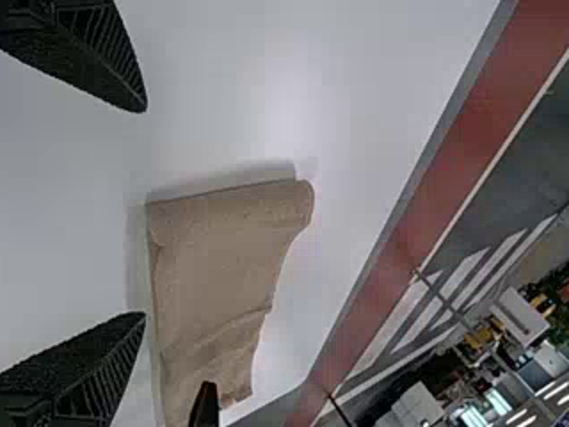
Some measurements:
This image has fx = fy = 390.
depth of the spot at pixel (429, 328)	6.07 m
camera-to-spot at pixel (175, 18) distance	0.25 m
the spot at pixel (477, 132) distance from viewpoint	2.43 m
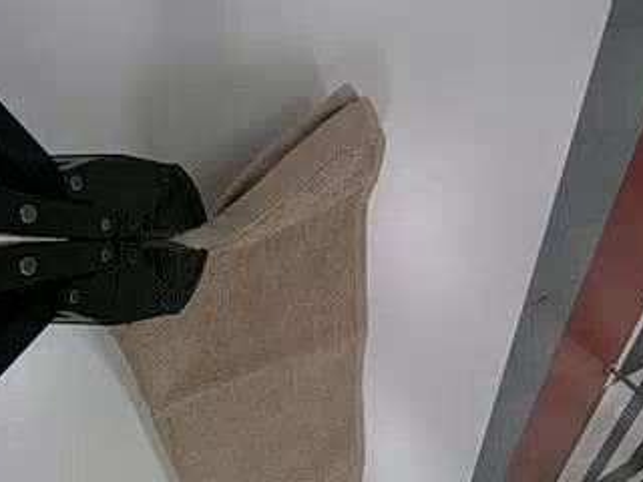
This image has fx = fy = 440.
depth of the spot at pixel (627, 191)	1.93 m
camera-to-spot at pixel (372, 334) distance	0.38 m
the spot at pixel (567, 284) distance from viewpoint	2.14 m
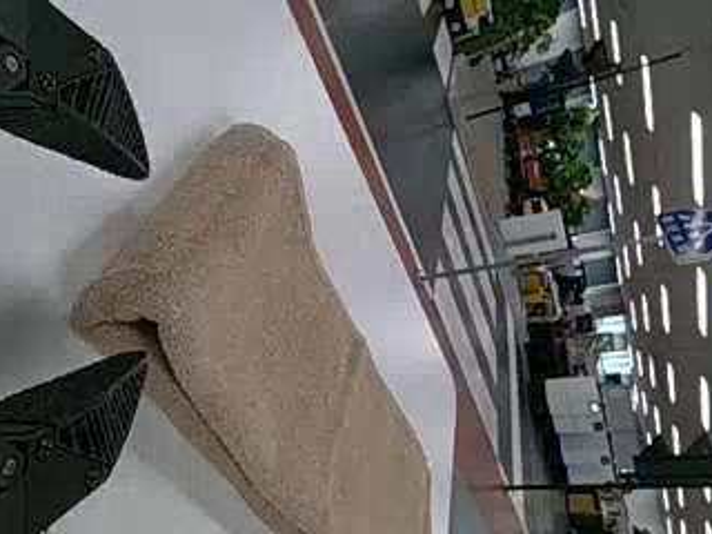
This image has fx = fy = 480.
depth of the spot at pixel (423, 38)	5.75 m
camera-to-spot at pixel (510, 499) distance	5.20 m
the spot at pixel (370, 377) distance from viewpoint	0.41 m
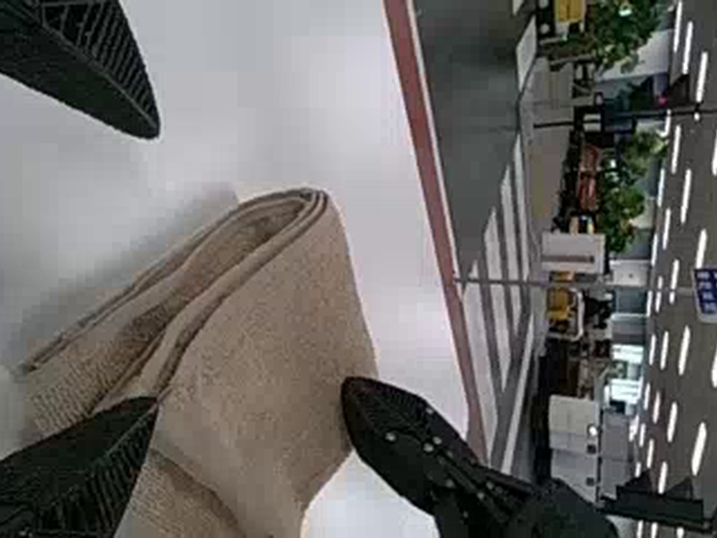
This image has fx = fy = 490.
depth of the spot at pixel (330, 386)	0.33 m
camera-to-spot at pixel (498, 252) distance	5.24 m
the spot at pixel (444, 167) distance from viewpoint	3.47 m
